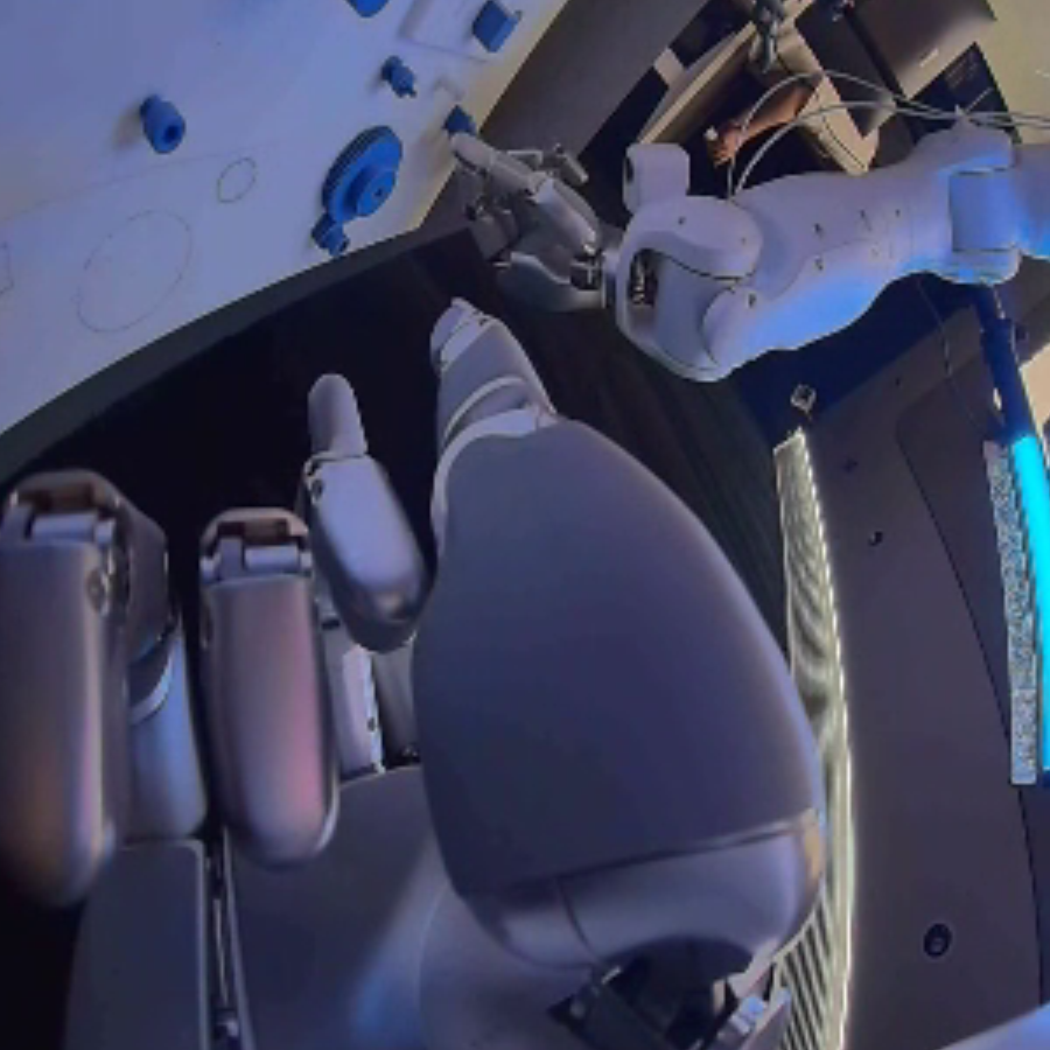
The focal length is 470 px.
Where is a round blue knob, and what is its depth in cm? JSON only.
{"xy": [162, 127], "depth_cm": 11.5}
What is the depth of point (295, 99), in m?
0.181
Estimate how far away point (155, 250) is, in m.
0.182
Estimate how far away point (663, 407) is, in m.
1.514
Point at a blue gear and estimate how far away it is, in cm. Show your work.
Location: (369, 169)
Edges: (313, 237), (395, 137)
Size in pixels = √((395 - 313)² + (237 - 137)²) = 129 px
True size ≈ 7.5 cm
Distance from the camera = focal length × true size / size in pixels = 470 × 7.5 / 129 = 27.3 cm
